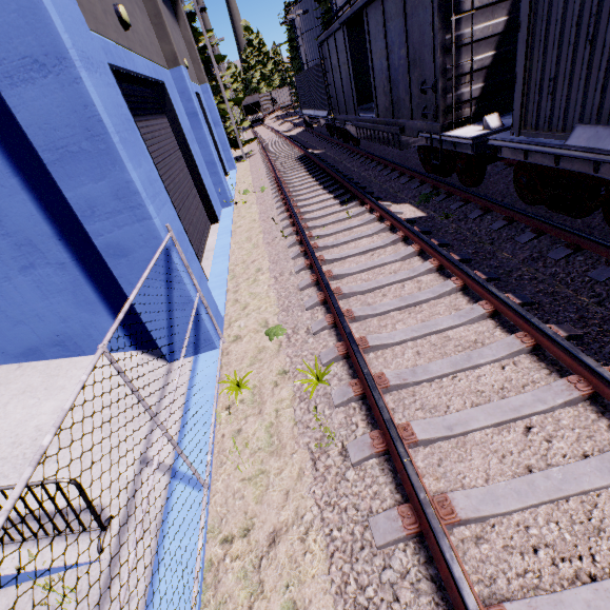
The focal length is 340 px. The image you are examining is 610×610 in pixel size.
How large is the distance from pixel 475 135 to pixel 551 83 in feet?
5.90

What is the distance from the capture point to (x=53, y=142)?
3973 mm

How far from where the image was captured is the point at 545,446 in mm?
3185

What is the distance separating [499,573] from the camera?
2.49 m

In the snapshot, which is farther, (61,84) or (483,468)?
(61,84)

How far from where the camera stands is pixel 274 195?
525 inches

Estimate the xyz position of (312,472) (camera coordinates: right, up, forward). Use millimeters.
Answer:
(75, -1789, 3580)

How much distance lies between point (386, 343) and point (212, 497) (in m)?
2.87

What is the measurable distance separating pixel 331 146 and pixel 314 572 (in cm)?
2067

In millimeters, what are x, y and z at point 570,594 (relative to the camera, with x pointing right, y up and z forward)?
(1767, -1933, 2288)

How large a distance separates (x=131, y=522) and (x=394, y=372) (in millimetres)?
3408

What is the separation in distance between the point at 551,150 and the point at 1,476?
9017mm

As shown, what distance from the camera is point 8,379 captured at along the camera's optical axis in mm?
5538

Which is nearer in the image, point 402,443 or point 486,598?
point 486,598

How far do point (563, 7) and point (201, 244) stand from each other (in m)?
8.93

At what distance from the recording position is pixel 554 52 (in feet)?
17.0

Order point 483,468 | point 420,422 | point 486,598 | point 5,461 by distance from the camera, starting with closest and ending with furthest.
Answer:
1. point 486,598
2. point 483,468
3. point 420,422
4. point 5,461

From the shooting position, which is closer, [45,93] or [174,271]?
[45,93]

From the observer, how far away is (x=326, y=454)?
12.1 feet

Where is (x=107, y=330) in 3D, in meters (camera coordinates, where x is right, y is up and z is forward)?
(-3.51, -0.45, 5.87)

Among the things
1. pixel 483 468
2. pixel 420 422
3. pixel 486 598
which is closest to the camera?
pixel 486 598

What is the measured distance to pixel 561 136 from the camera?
5483mm

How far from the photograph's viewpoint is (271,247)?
9.28 metres
